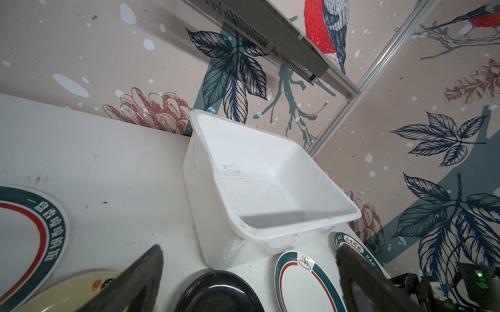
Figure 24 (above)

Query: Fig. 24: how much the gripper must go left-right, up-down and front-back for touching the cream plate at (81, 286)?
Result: 200 mm to the left; 142 mm down; 62 mm forward
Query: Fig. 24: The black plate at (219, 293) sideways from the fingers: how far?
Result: 45 mm to the left
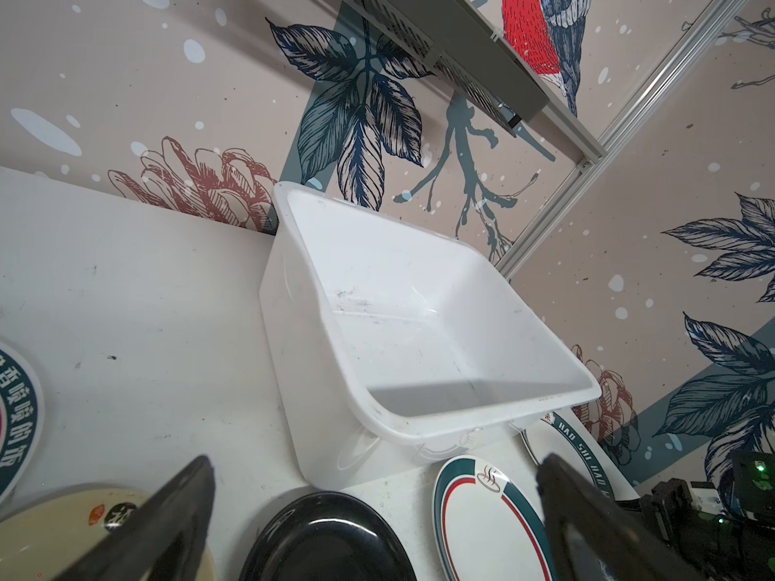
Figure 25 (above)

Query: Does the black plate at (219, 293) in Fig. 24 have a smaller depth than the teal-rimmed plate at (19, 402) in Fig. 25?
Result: nope
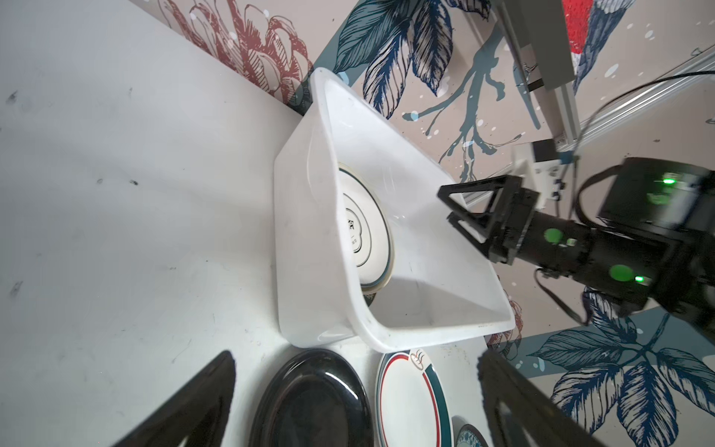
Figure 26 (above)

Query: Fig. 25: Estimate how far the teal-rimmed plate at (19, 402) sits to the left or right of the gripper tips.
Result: 250 mm to the left
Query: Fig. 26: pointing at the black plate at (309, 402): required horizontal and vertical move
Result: 47 mm to the left; 195 mm down
